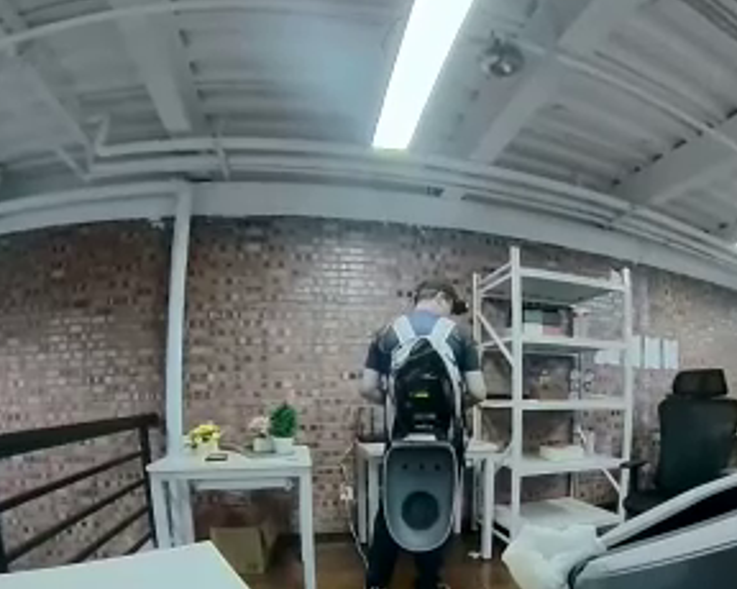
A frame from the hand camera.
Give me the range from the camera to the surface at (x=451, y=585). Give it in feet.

5.5 ft

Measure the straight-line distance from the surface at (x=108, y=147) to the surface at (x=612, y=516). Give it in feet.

13.8 ft

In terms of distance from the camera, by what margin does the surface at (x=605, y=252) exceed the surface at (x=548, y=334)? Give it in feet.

3.2 ft

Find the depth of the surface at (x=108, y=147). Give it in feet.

7.4 ft

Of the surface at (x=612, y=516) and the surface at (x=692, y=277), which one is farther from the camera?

the surface at (x=692, y=277)

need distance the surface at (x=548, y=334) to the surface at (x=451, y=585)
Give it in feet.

5.6 ft

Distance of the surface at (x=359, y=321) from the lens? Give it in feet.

9.2 ft

